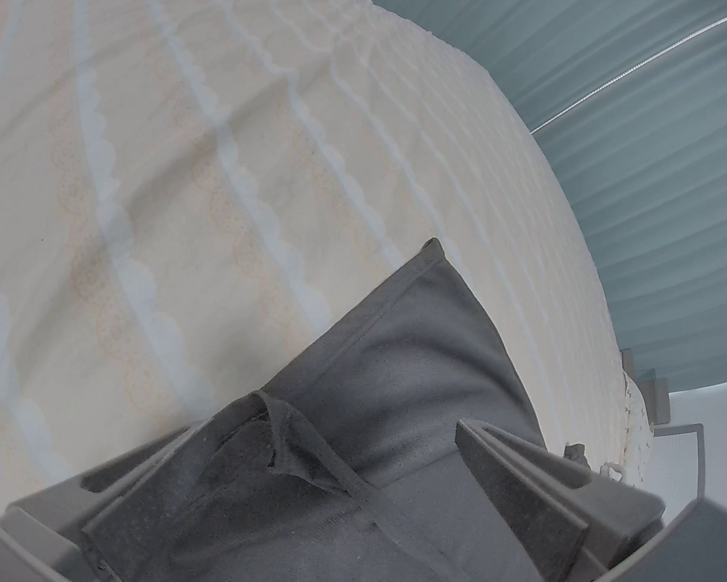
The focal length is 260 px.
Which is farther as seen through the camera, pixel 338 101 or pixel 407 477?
pixel 338 101

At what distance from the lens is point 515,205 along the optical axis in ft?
1.332

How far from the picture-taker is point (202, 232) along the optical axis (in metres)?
0.121

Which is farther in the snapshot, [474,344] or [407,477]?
[474,344]

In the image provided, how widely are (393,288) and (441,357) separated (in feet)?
0.202

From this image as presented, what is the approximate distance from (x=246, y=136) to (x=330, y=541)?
0.246 meters

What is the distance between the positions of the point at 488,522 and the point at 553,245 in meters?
0.521

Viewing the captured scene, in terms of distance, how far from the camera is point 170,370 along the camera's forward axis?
96 mm

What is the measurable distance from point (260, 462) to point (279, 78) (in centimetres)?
27.1

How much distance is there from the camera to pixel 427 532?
140mm

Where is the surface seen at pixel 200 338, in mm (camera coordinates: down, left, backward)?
(22, 76, -108)

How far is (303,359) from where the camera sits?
0.132 metres

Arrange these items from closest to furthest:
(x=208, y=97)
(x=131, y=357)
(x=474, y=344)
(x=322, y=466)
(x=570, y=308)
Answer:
(x=131, y=357)
(x=322, y=466)
(x=208, y=97)
(x=474, y=344)
(x=570, y=308)

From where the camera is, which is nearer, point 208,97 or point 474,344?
point 208,97

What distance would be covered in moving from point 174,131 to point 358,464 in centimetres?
22.3

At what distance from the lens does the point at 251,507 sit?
92 mm

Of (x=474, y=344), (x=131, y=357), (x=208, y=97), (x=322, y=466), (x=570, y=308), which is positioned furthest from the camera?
(x=570, y=308)

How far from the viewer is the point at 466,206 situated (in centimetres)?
28.8

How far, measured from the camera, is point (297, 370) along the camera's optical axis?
0.420ft

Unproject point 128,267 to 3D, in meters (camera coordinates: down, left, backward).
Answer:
(-0.012, 0.109, -0.095)

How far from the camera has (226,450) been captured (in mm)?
96

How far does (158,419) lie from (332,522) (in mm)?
101

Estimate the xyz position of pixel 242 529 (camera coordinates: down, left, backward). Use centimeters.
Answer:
(10.9, 5.2, -8.6)
